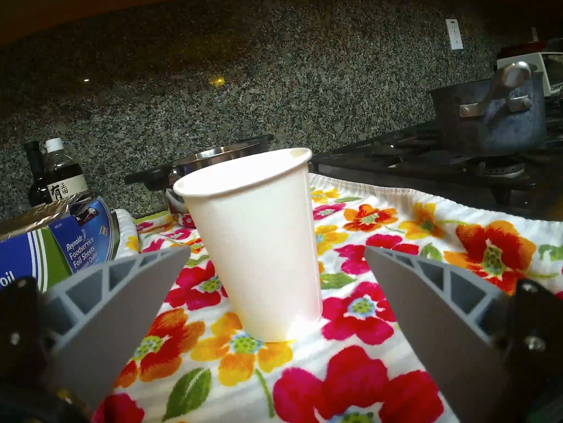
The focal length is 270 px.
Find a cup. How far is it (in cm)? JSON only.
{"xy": [250, 209], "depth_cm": 12.9}
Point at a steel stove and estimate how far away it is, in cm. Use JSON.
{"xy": [522, 185], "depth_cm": 22.5}
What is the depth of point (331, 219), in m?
0.327
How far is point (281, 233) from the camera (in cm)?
13.7
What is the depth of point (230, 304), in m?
0.209
